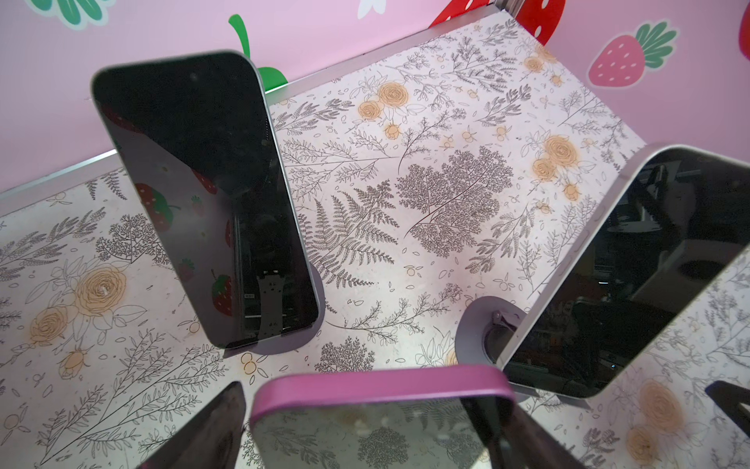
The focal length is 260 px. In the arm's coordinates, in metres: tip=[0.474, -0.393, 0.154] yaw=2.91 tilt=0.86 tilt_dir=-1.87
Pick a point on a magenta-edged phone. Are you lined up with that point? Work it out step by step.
Magenta-edged phone: pixel (425, 417)
Spot straight below the gripper: (362, 397)
Gap right in the image ≈ 0.015 m
Gap up in the image ≈ -0.002 m
Image right, in the arm's axes = (cos(yaw), sin(yaw)) = (cos(2.91), sin(2.91)) = (-0.973, 0.230)
Image up, in the arm's axes = (-sin(yaw), cos(yaw)) = (-0.230, -0.973)
Move = gap right × image right + gap up × image up = 0.015 × (-0.973, 0.230) + (-0.002) × (-0.230, -0.973) = (-0.014, 0.005) m
Target = tip + move = (0.474, -0.393) + (-0.014, 0.005) = (0.460, -0.388) m
Length of the move = √((-0.014)² + 0.005²) = 0.015 m
Lined up (within 0.02 m)? 0.015 < 0.02, so yes
